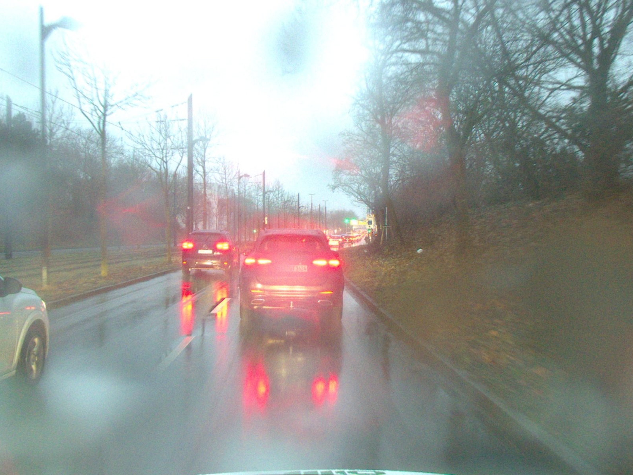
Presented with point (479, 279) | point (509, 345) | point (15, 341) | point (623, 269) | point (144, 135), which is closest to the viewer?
point (15, 341)

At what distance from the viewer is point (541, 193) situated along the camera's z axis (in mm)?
20493

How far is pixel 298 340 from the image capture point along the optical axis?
10361 millimetres

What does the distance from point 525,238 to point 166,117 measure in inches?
807

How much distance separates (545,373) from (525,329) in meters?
2.28

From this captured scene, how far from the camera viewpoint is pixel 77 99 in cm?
1880

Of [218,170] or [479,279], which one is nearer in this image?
[479,279]

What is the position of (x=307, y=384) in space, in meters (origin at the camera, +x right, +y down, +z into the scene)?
(-0.14, 2.25, 10.26)

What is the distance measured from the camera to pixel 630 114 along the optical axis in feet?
41.1

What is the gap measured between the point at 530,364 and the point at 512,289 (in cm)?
426

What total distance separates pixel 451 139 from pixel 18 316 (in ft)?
40.5

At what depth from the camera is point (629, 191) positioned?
12483 millimetres

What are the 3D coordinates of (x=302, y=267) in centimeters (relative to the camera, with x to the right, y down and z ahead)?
(-22, 47, 1051)

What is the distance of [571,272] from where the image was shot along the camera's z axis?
9762mm

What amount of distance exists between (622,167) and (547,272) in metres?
3.97

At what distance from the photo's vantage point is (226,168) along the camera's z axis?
4987 centimetres

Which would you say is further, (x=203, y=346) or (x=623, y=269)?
(x=203, y=346)

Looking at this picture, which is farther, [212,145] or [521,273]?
[212,145]

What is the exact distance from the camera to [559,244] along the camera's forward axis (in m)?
11.6

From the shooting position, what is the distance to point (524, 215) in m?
16.7

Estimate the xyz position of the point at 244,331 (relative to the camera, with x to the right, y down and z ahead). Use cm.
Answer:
(-117, 145, 1027)

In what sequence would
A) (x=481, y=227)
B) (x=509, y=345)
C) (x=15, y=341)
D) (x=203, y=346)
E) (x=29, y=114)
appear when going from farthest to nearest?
(x=29, y=114) → (x=481, y=227) → (x=203, y=346) → (x=509, y=345) → (x=15, y=341)

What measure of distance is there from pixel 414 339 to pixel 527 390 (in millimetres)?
3139
